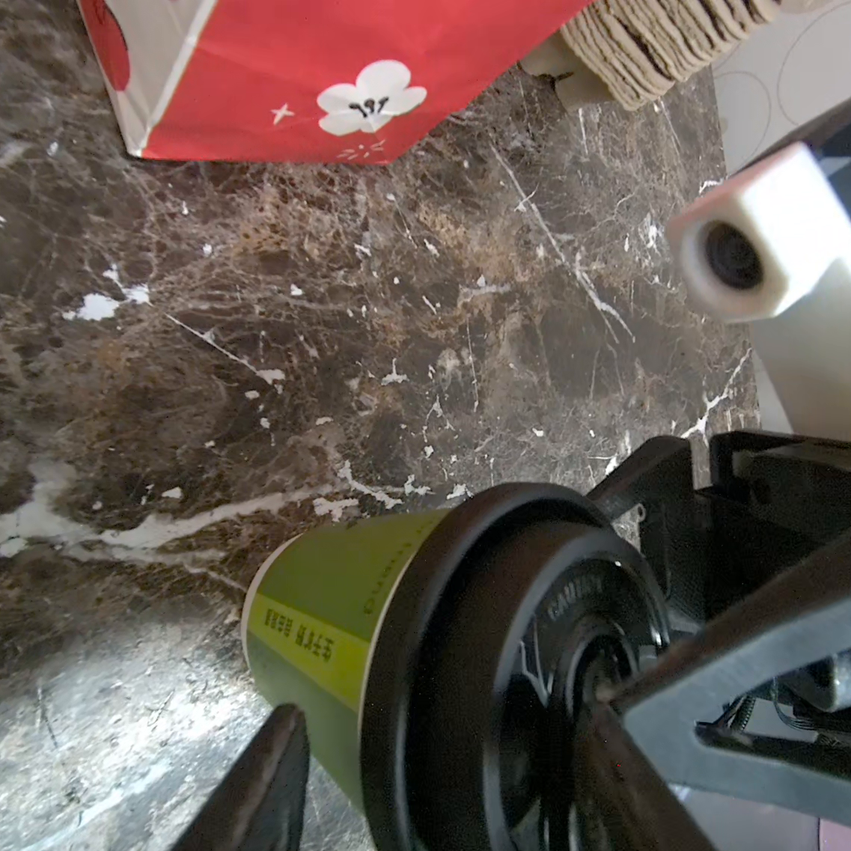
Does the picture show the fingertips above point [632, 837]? Yes.
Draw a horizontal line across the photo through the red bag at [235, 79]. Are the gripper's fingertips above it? No.
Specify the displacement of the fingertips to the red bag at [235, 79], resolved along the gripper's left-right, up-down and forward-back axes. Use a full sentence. Expressed in the hand's own frame, the displacement to the red bag is 0.054 m left, 0.110 m up and 0.100 m forward.
